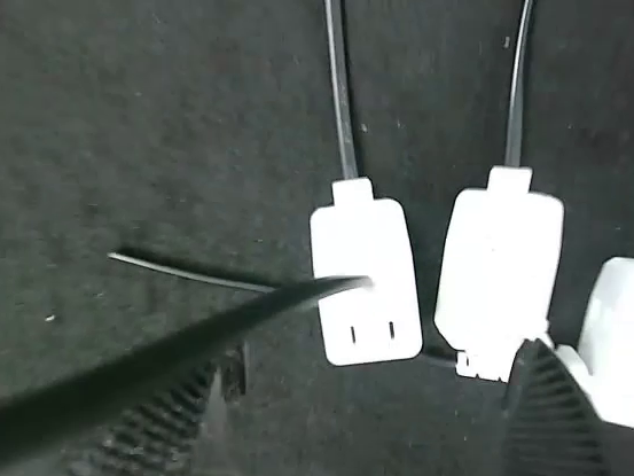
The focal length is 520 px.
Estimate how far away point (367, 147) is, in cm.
16.4
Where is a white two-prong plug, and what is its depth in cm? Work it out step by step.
Location: (372, 326)
Edge pixels: (351, 180), (376, 362)
Span in the image = sqrt((376 - 351)**2 + (362 - 180)**2) = 184 px
True span ~ 5.8 cm
Depth = focal length * true span / span in the image = 520 * 5.8 / 184 = 16.4 cm
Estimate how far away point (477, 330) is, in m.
0.163
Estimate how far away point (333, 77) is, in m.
0.159
